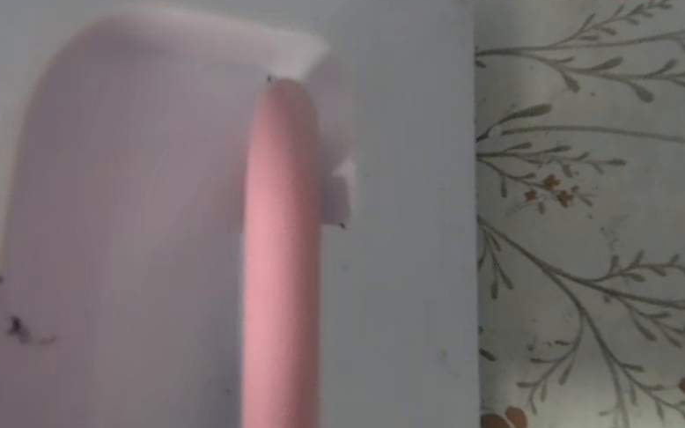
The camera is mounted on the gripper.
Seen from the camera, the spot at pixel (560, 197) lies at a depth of 6.9 in.
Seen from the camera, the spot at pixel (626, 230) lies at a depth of 6.6 in.
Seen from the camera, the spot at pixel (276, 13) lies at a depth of 3.8 in.
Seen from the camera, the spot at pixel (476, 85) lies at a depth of 7.5 in.
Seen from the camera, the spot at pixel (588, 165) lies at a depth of 6.8 in.
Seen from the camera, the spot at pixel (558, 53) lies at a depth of 7.1 in.
